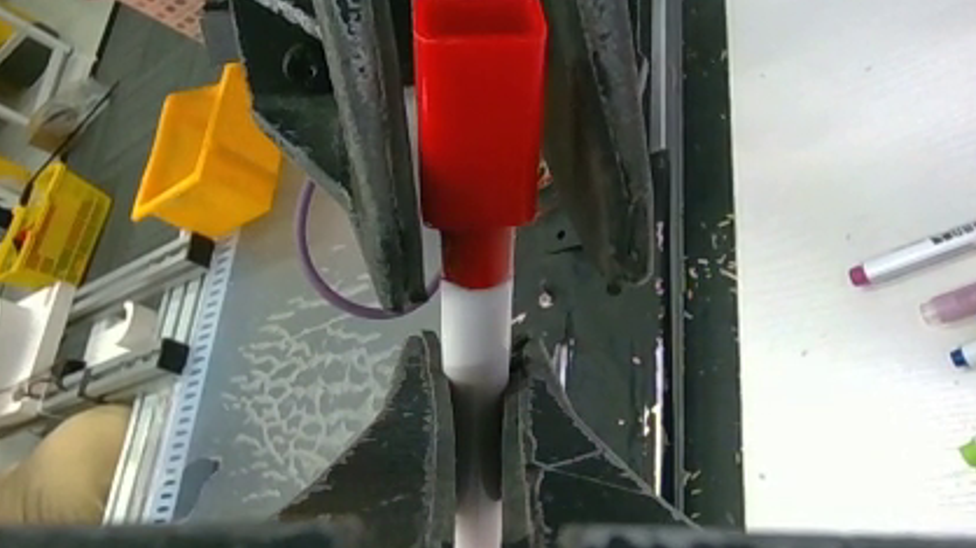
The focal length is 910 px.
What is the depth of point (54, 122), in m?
4.02
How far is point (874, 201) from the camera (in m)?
0.42
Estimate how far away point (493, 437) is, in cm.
10.0
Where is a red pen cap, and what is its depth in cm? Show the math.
Pixel: (479, 40)
Edges: (419, 111), (542, 111)
Span in the image = 542 - 419 = 123 px
Physical span ~ 1.2 cm
Distance from the camera = focal length * physical span / span in the image = 910 * 1.2 / 123 = 8.9 cm
